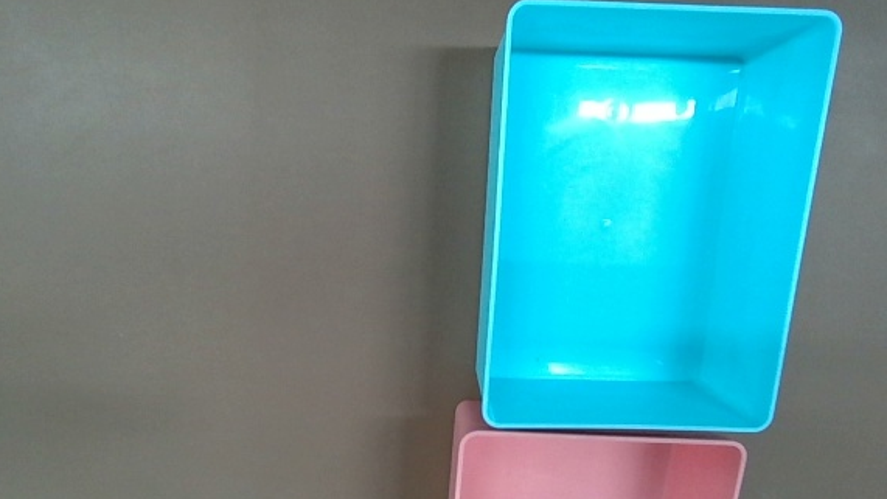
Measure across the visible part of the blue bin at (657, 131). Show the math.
Real span ~ 32.0 cm
Edges: (644, 428), (670, 5)
Apparent span = sqrt((670 - 644)**2 + (428 - 5)**2) = 424 px
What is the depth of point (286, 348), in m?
0.569
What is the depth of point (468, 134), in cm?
52.8
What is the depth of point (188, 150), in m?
0.527
